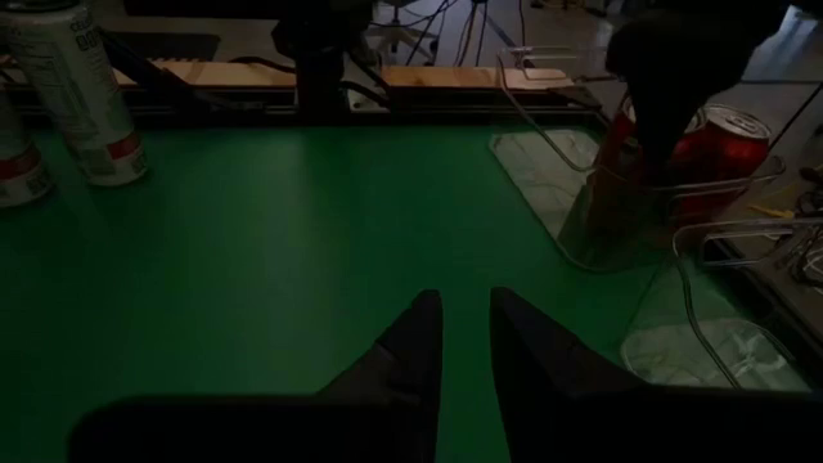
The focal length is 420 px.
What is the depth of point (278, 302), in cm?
31.9
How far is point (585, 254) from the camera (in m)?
0.387
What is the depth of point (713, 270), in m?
0.386
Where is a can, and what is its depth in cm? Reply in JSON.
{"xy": [49, 32], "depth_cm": 29.5}
